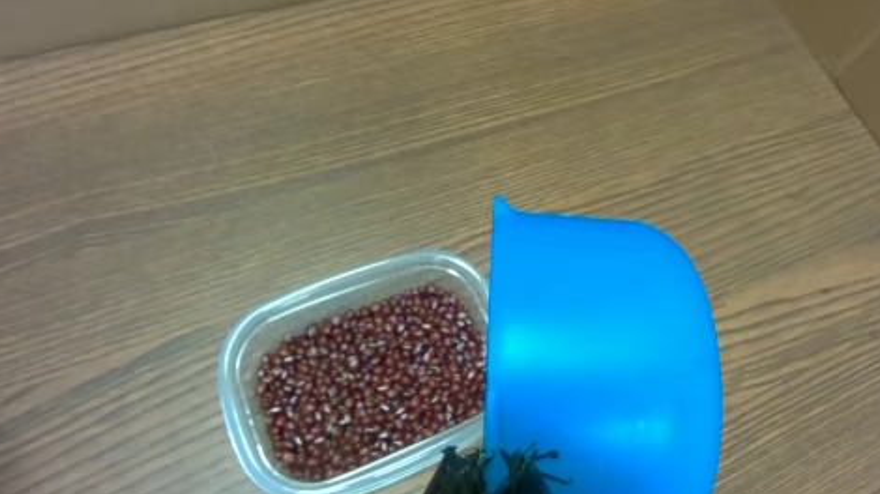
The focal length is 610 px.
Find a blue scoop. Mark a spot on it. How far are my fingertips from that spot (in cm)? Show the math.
Where the fingertips would meet: at (502, 491), depth ~ 9.5 cm
Blue scoop: at (603, 335), depth ~ 9.7 cm
Forward = object depth - fingertip depth = 9.7 - 9.5 = 0.2 cm
Right of the fingertips ~ 1.6 cm
Down from the fingertips ~ -2.4 cm
Distance = sqrt(forward**2 + right**2 + down**2) = sqrt(0.2**2 + 1.6**2 + (-2.4)**2) = 2.9 cm
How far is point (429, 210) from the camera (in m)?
0.459
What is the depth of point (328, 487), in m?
0.310
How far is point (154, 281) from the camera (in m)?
0.406
